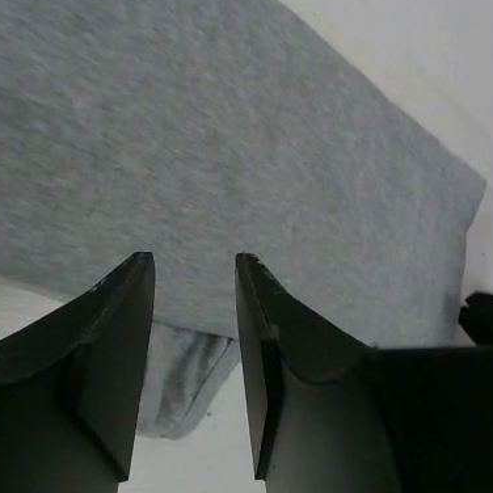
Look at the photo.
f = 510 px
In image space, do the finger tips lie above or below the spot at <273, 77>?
below
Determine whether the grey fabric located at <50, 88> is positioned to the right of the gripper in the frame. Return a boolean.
false
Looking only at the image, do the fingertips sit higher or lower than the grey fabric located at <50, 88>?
lower
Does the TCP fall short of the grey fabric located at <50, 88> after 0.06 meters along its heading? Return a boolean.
true
